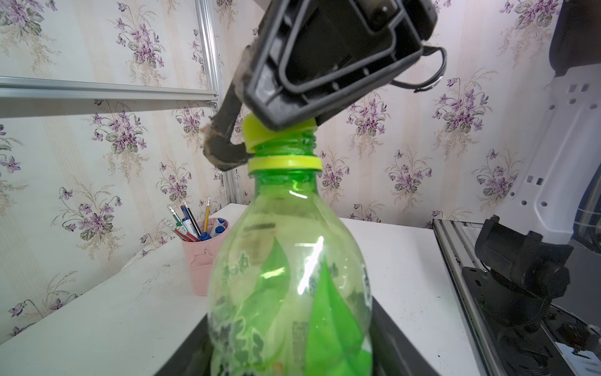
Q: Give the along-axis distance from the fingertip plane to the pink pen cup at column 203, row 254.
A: 9.0 inches
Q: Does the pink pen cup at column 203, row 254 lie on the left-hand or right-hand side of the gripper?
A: left
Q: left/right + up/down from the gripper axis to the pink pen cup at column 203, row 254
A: left: 6.7 inches, down: 7.5 inches
